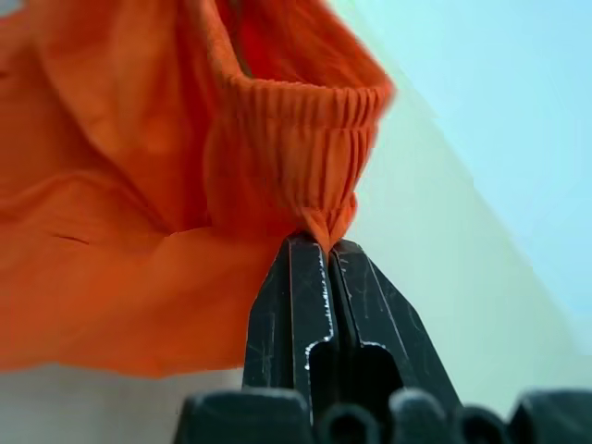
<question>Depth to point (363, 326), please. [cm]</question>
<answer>6.1 cm.</answer>
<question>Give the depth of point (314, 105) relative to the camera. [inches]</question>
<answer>2.9 in.</answer>
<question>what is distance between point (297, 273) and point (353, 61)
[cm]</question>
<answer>6.1 cm.</answer>
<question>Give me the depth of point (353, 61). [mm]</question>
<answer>97 mm.</answer>
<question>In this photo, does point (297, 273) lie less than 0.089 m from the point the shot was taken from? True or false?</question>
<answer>True.</answer>
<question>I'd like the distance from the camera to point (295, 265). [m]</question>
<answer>0.072 m.</answer>
